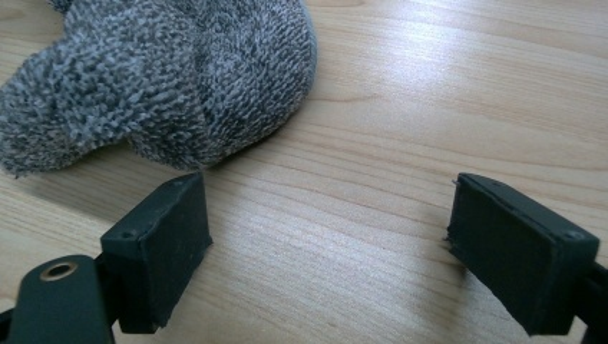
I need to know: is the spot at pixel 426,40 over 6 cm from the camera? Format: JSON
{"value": true}

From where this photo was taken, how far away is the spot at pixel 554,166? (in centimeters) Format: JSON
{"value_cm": 11.6}

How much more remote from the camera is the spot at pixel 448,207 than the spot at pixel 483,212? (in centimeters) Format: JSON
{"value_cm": 3.3}

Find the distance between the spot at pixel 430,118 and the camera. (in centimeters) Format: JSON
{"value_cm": 12.7}

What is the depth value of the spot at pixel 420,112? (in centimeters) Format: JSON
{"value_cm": 12.9}

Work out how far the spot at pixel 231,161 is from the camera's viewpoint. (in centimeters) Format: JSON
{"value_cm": 11.9}

